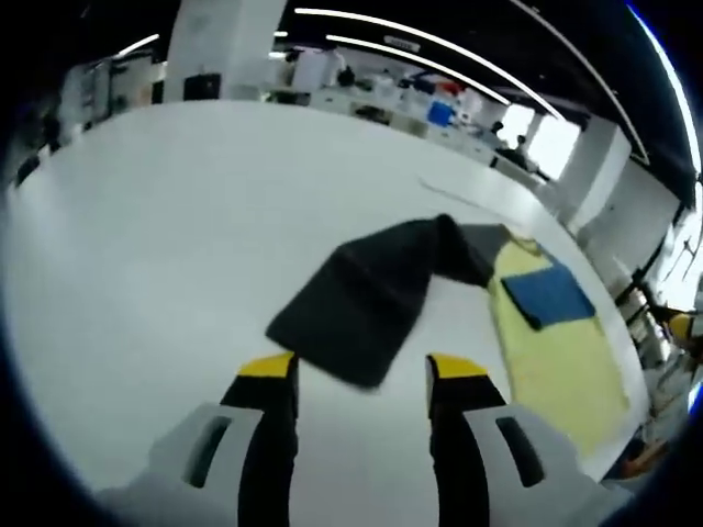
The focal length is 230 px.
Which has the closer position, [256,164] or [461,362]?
[461,362]

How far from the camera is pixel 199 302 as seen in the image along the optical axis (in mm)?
146

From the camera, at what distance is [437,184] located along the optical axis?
0.489 meters

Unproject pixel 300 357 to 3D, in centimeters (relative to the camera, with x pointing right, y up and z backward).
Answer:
(-4.0, -6.4, -14.0)

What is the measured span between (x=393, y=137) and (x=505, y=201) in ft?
1.503

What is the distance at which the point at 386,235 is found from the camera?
9.32 inches

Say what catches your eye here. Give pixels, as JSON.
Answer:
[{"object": "white table", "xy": [132, 254]}]

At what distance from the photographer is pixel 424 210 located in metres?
0.367

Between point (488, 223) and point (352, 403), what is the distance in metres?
0.425

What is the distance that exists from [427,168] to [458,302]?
1.515 feet

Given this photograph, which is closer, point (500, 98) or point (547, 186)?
point (547, 186)

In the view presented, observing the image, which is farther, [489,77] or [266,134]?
[489,77]

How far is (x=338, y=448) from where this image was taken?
102 millimetres

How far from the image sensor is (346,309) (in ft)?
0.583

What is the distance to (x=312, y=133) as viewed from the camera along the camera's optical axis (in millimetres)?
588

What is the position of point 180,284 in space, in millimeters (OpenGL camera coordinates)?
(-148, -21, -149)

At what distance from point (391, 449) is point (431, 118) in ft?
8.283

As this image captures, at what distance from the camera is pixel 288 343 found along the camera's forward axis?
0.476ft
